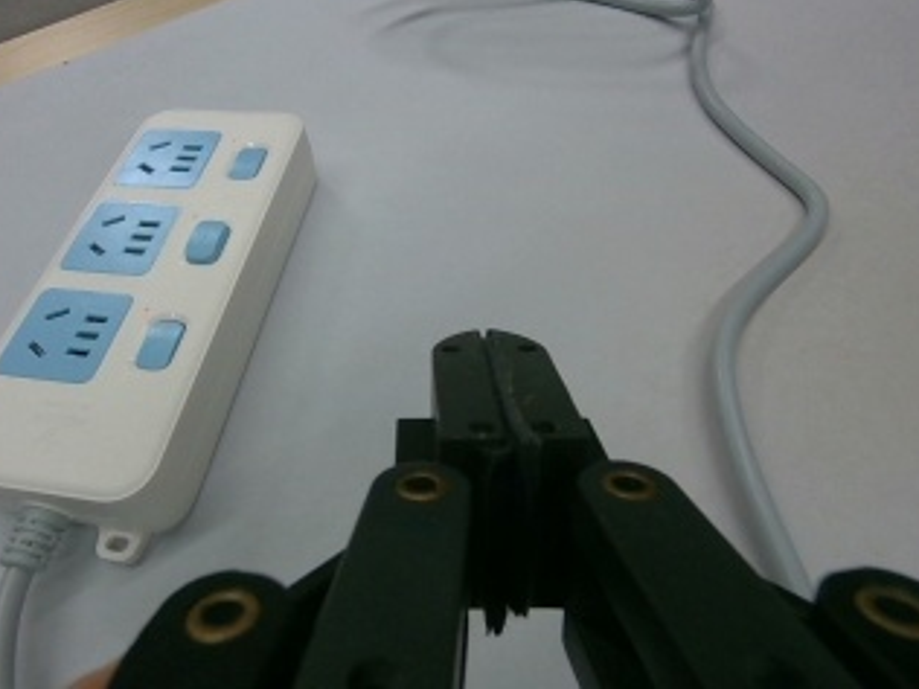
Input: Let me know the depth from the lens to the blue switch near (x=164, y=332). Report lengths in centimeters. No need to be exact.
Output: 20
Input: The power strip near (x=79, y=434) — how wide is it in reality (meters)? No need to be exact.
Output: 0.08
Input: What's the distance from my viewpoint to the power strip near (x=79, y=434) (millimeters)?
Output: 179
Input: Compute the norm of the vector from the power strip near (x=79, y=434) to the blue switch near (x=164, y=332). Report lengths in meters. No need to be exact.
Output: 0.04
